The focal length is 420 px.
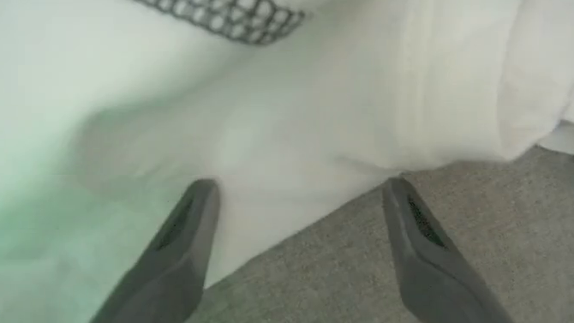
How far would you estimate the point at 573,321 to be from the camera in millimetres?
135

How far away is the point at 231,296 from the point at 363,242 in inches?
1.51

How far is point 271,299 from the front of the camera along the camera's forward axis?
0.386ft

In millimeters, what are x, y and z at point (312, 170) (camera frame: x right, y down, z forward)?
(6, 2, 110)

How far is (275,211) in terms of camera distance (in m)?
0.11

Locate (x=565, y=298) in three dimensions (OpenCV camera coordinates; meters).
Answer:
(0.089, 0.044, 0.134)

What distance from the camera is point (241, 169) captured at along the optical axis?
10.6cm

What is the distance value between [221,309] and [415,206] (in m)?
0.06

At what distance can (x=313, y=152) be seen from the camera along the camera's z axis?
107 millimetres

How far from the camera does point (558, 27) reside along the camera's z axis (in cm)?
9.4

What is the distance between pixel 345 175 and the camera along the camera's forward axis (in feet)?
0.37

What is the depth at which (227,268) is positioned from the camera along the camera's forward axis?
11.4 cm

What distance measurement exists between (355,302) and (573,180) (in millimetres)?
82

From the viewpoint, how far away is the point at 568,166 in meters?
0.13

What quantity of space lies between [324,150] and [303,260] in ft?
0.11

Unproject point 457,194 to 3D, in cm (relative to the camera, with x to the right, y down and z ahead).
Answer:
(5.1, 1.0, 12.7)
